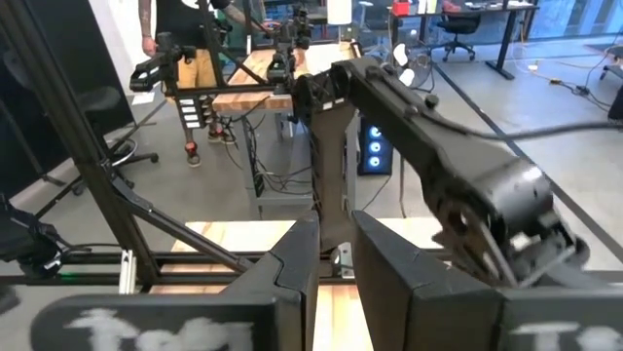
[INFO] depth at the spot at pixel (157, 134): 318 cm.
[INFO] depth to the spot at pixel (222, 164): 260 cm.
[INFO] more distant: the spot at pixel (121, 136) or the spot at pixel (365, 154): The spot at pixel (121, 136).
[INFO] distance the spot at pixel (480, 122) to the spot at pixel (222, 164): 242 cm.
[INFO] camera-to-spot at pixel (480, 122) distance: 301 cm.
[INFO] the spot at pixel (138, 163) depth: 271 cm.
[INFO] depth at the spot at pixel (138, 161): 272 cm.
